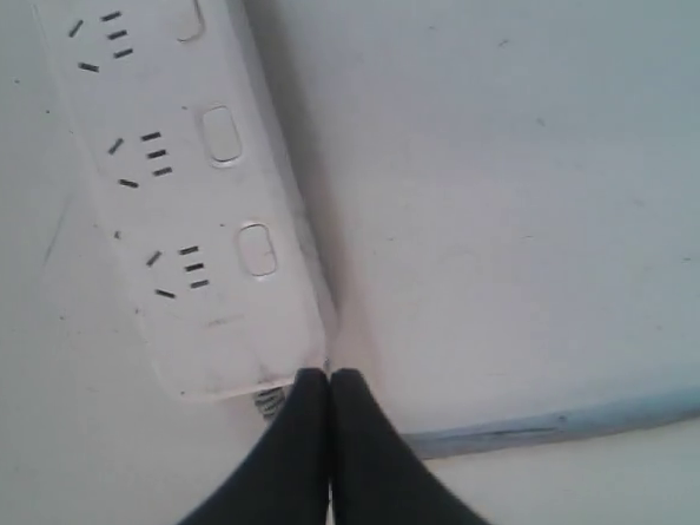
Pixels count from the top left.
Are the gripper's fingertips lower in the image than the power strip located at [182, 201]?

yes

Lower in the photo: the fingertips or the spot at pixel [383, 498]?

the spot at pixel [383, 498]

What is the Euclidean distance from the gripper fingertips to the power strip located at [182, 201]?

11.7 centimeters

